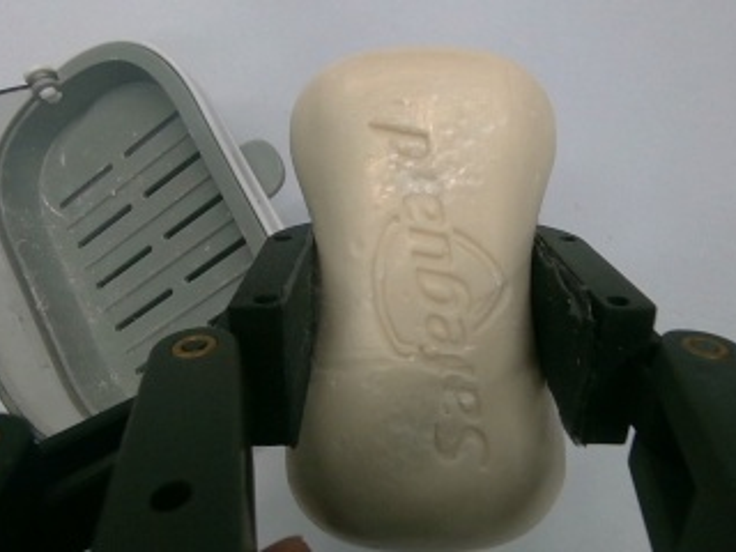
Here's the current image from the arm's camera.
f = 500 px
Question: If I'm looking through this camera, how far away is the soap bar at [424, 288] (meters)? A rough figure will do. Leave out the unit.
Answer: 0.08

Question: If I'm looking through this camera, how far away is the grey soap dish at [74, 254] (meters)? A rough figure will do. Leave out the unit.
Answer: 0.17

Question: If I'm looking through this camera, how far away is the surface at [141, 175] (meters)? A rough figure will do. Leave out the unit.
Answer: 0.17

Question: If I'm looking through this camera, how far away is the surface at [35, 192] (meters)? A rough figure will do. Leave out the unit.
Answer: 0.18

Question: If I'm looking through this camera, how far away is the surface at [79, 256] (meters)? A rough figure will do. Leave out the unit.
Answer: 0.17

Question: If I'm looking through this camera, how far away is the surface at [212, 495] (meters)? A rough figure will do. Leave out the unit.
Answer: 0.05

